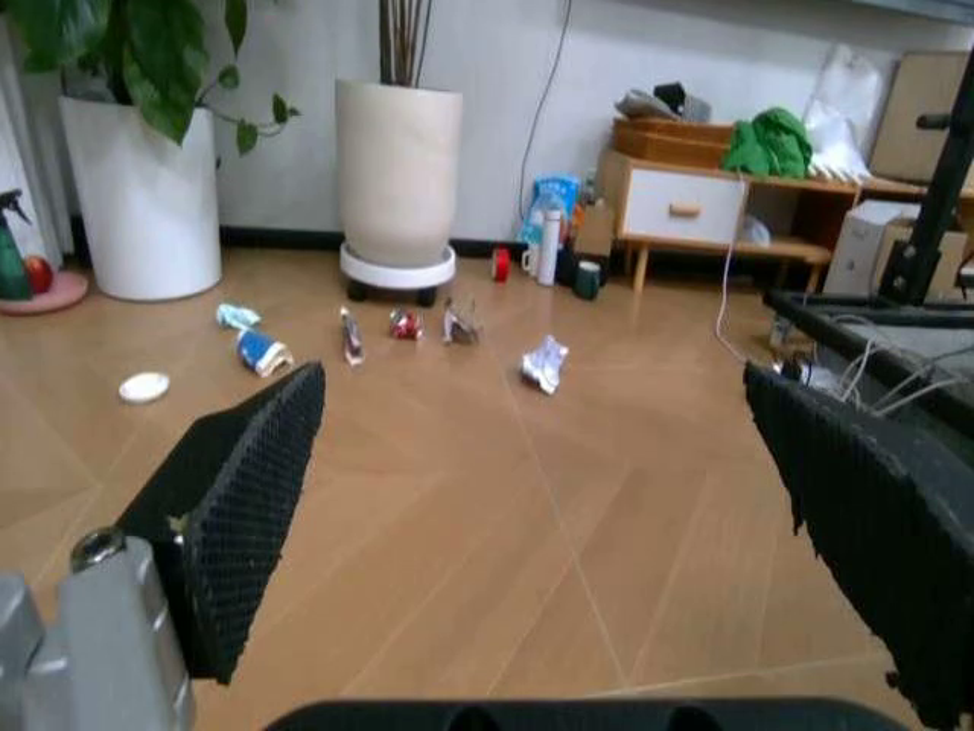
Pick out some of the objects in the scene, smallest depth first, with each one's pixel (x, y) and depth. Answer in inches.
- white plastic lid: [146, 387], 41.0 in
- snack bar wrapper: [541, 366], 50.1 in
- snack bar wrapper: [353, 354], 50.3 in
- white plant pot: [149, 201], 52.7 in
- crushed red can: [404, 325], 54.5 in
- snack bar wrapper: [460, 325], 55.2 in
- white plant pot: [399, 146], 55.5 in
- white bottle: [553, 218], 73.2 in
- wooden cabinet: [658, 206], 73.3 in
- red tape roll: [501, 256], 74.0 in
- green cloth: [775, 143], 76.8 in

